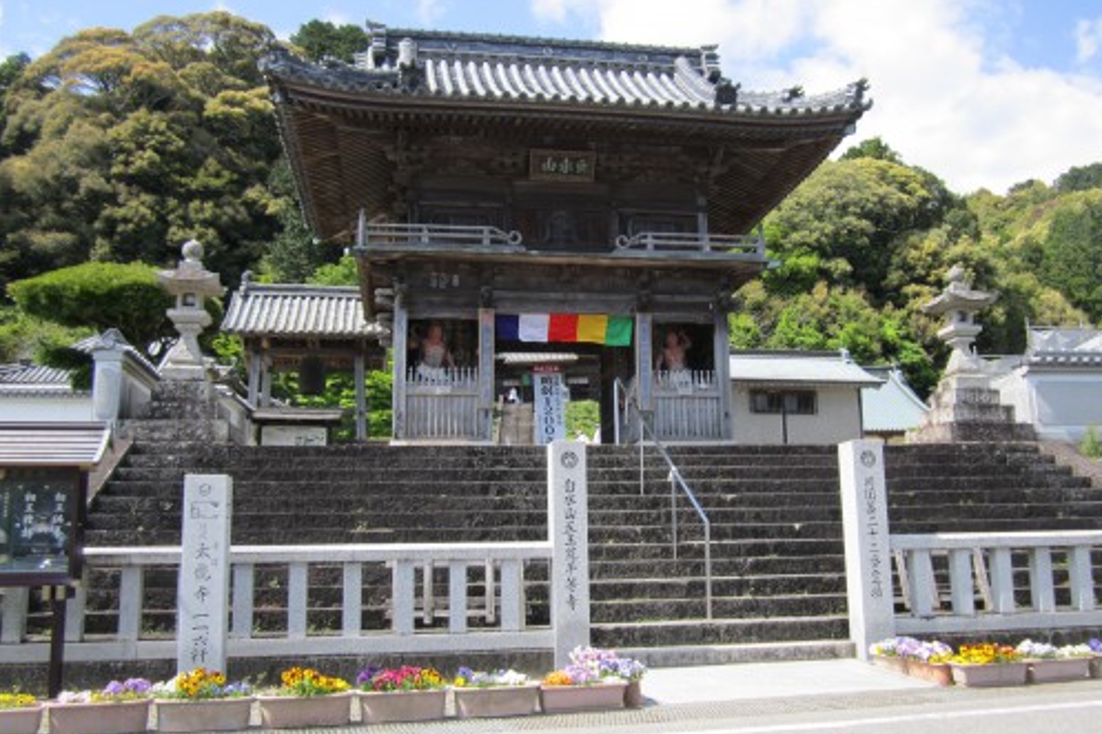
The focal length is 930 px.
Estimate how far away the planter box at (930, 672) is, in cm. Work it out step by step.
Edges: (907, 670), (952, 676)
Real size ~ 36.7 cm
Size in the image = sqrt((952 - 907)**2 + (676 - 670)**2) = 45 px
Distance from the camera = focal length * real size / size in the image = 930 * 36.7 / 45 = 758.5 cm
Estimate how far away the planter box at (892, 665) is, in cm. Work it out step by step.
Edges: (869, 656), (908, 667)
Real size ~ 35.5 cm
Size in the image = sqrt((908 - 869)**2 + (667 - 656)**2) = 41 px
Distance from the camera = focal length * real size / size in the image = 930 * 35.5 / 41 = 805.2 cm
